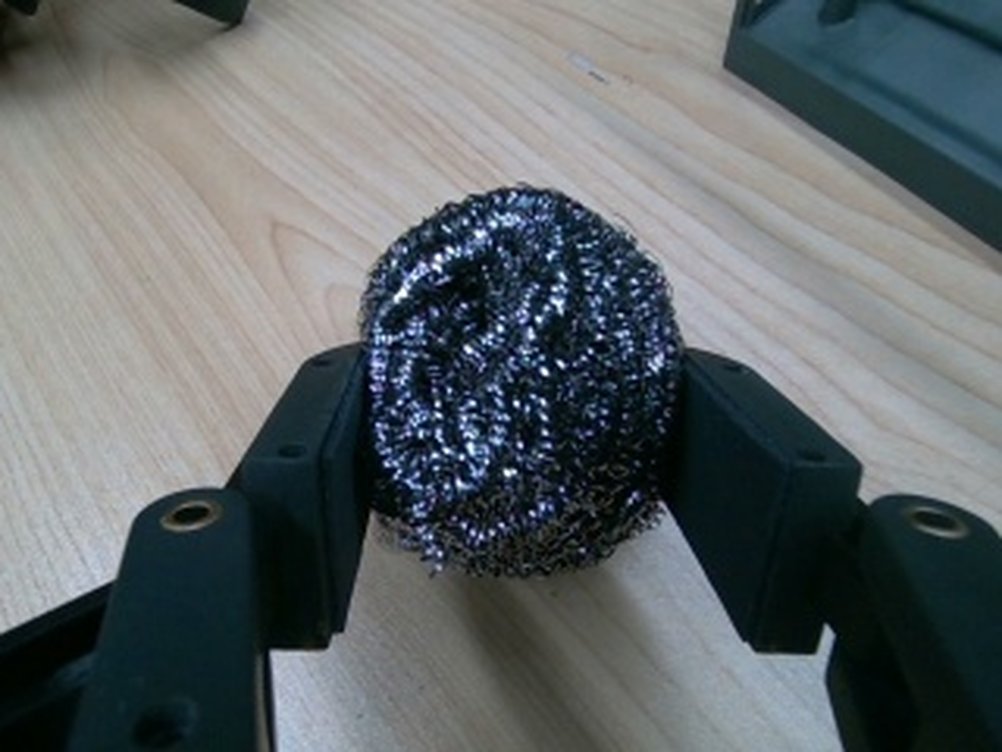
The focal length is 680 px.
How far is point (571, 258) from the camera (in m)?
0.092
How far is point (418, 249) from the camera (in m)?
0.095
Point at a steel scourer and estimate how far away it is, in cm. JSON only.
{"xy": [521, 377], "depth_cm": 8.7}
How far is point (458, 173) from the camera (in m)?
0.192
